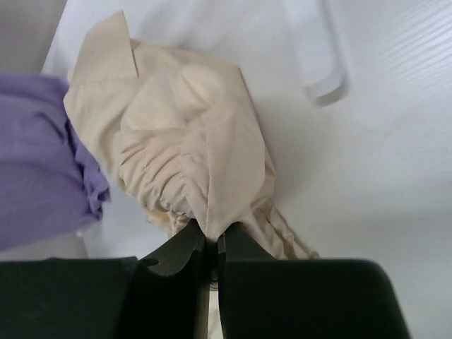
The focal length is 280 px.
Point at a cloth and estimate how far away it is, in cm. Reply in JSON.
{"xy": [54, 192], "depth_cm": 55.6}
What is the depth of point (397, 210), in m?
0.217
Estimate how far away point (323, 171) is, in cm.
25.3
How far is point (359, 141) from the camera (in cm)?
22.8
